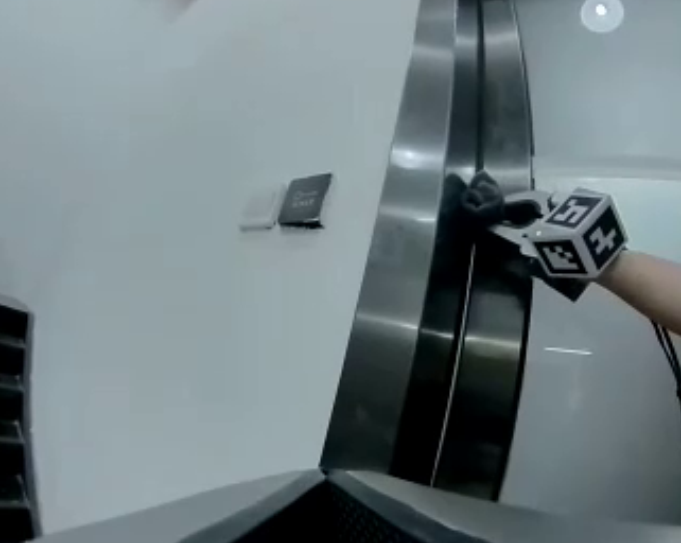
[request] At what distance from the camera does the spot at (474, 285) appear? Use inches. Just the number.
[reply] 19.7
[request] Which has the larger distance to the camera, the switch at (306, 200) or the spot at (612, 285)?
[reply] switch at (306, 200)
[request] How far is the spot at (612, 285) located from the switch at (306, 200)? Use inches. Just the number.
[reply] 17.1
[request] From this vantage point, how far off is the spot at (380, 442)? Use inches. Just the number.
[reply] 11.0
